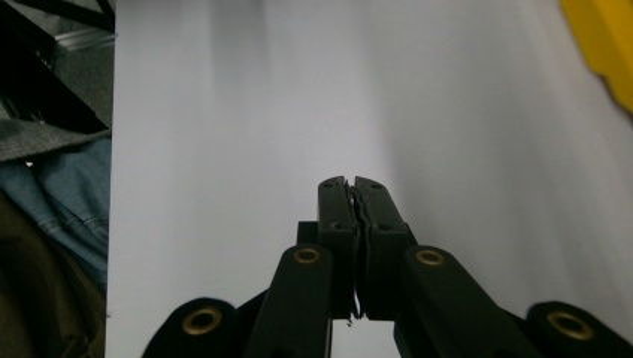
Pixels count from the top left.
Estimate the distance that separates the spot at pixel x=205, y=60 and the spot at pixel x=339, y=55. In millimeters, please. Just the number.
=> 96
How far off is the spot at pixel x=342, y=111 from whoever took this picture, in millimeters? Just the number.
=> 200
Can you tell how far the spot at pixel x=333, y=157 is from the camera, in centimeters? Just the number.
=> 19.2
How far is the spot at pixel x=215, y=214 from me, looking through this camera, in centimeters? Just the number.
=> 19.5
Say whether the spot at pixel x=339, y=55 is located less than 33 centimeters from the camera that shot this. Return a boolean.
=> True
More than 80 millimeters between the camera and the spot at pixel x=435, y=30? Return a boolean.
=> True
